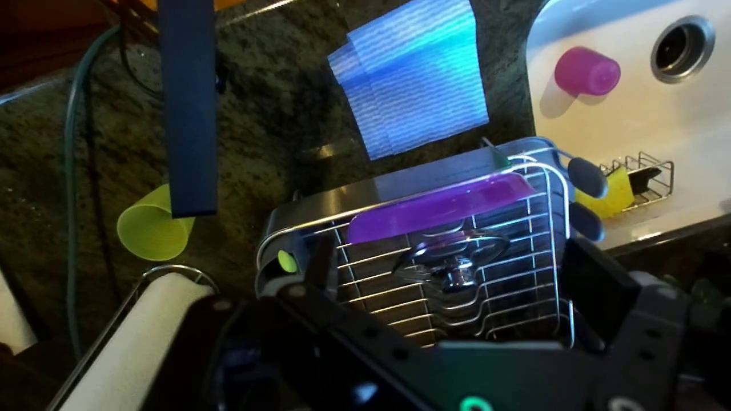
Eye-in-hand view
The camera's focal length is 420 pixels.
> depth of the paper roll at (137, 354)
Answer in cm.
Around 46.8 centimetres
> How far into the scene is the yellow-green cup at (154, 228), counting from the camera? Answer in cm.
Around 49.9 centimetres
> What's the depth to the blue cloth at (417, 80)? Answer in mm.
Around 496 millimetres
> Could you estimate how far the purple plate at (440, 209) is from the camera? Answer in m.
Around 0.328 metres
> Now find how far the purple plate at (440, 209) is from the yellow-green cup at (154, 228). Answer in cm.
Around 35.6 centimetres
